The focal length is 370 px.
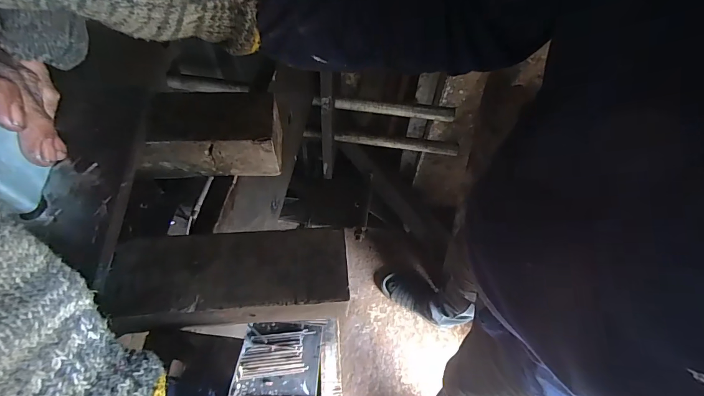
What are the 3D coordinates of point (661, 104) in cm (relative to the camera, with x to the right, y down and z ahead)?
(27.9, -8.4, 33.1)

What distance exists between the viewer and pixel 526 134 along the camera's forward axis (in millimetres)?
378

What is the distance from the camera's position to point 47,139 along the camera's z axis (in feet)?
0.721

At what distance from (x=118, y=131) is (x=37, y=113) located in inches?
1.95

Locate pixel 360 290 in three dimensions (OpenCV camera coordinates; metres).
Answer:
(0.028, 0.313, 1.241)

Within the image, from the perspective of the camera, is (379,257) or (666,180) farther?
(379,257)

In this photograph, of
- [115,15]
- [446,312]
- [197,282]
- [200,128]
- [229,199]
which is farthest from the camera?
[446,312]

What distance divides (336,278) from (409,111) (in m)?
0.503

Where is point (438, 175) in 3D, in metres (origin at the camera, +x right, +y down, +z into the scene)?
(0.272, -0.070, 1.158)

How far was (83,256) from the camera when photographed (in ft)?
0.697

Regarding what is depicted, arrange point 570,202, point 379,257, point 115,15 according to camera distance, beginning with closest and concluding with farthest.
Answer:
point 115,15
point 570,202
point 379,257

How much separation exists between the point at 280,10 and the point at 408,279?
43.53 inches

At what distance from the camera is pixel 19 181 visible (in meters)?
0.214

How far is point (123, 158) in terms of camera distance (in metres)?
0.255

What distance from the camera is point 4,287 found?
115mm

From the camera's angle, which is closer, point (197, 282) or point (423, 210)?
point (197, 282)

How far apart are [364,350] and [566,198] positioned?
3.060ft

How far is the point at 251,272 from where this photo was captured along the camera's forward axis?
0.727 ft

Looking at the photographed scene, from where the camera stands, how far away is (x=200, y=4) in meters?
0.213

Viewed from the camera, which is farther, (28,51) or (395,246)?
(395,246)

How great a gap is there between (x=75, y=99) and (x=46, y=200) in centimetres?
8.3

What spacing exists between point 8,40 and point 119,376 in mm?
176

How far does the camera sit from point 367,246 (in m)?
1.319
